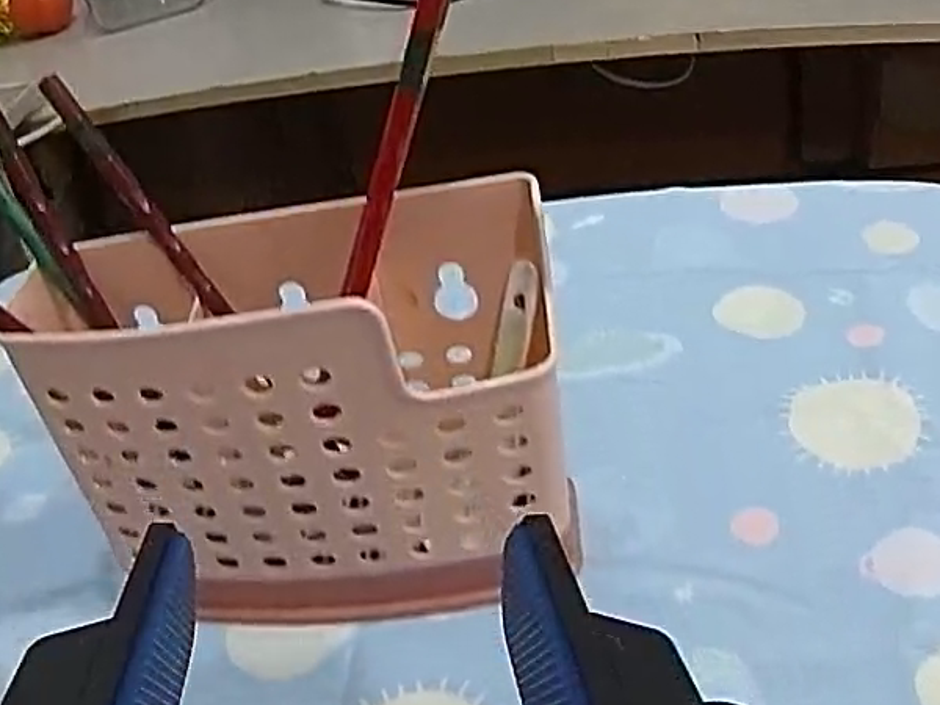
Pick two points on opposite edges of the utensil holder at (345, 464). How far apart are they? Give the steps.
Physical size ≈ 15.9 cm
Edge pixels: (259, 213), (320, 620)
Apparent size = √((320 - 259)² + (620 - 213)²) = 412 px
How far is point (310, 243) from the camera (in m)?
0.35
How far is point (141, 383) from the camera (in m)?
0.31
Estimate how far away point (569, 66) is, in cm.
81.9
